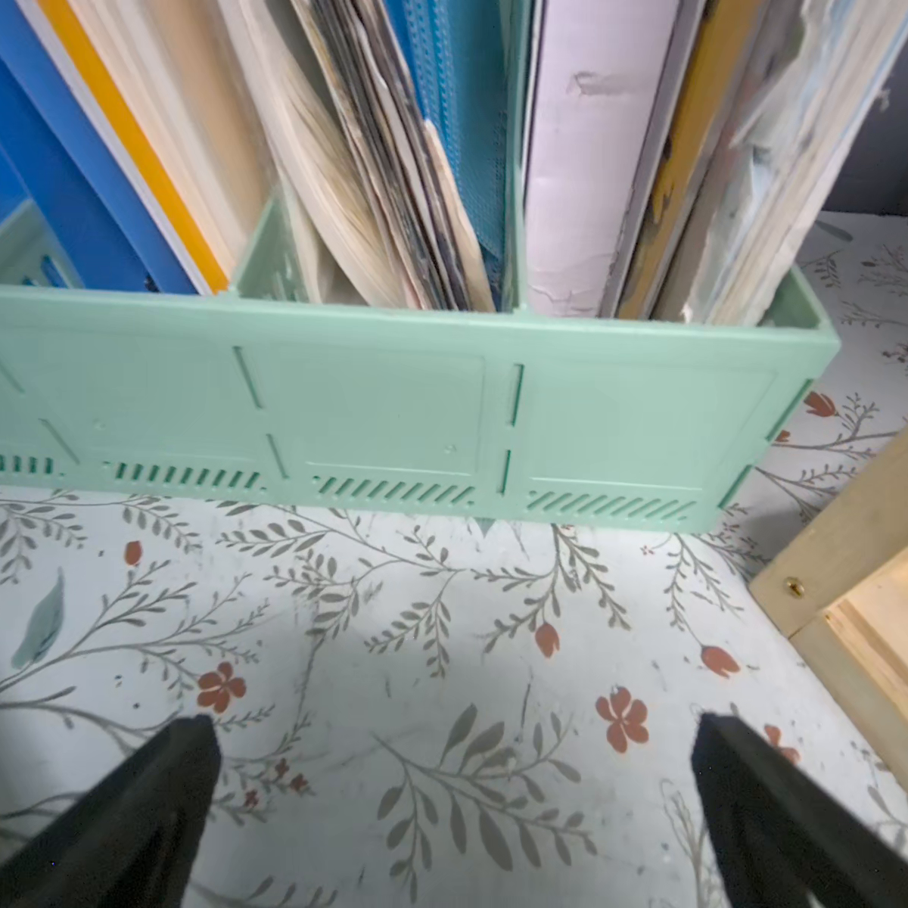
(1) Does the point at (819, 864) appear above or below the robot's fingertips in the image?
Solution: Below
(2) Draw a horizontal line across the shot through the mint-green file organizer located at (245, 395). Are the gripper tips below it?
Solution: Yes
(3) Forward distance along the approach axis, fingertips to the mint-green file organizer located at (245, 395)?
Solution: About 8.8cm
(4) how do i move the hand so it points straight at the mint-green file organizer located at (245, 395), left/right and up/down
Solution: 6.4cm left, then 3.1cm up
